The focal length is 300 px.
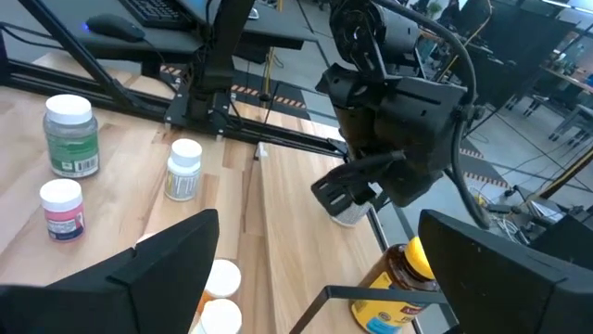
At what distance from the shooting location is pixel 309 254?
446mm

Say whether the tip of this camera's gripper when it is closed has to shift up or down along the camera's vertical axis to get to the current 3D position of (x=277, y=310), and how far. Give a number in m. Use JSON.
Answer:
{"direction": "down", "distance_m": 0.152}

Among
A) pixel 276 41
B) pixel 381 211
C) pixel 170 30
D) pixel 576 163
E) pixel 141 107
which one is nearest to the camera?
pixel 141 107

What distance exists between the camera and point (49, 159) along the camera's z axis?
0.468m

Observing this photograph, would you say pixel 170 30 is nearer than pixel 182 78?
No

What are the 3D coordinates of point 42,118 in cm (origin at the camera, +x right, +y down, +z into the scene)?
(-44.5, -9.0, 52.8)

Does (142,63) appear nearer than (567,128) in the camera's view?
Yes

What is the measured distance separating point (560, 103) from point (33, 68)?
6.324 m

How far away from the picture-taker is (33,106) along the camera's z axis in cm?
54.6

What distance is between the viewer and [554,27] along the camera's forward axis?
3.346 m

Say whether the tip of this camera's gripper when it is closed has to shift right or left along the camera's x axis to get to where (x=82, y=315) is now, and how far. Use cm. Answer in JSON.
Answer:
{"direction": "left", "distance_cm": 4.4}

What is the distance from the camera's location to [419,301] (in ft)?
0.910

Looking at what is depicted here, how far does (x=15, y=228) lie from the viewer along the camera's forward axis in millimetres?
374

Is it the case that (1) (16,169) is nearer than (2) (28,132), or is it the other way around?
(1) (16,169)

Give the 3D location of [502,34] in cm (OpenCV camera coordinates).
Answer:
(251.6, -162.1, 360.6)

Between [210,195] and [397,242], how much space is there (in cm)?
165.8

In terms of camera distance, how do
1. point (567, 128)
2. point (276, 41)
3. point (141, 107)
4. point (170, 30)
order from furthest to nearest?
point (567, 128)
point (276, 41)
point (170, 30)
point (141, 107)

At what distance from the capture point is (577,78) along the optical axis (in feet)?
13.706

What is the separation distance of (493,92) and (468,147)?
844mm

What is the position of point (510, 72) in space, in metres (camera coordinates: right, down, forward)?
(2.619, -1.168, 3.626)

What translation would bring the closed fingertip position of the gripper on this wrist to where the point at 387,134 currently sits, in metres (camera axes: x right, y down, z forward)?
(0.077, -0.050, 0.173)

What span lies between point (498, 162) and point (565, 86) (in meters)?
2.400

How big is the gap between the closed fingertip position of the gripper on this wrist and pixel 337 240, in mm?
396

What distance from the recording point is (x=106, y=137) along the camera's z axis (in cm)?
54.6

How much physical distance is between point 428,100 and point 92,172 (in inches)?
18.95

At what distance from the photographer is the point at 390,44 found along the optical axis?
0.285 meters

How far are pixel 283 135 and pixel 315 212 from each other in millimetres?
272
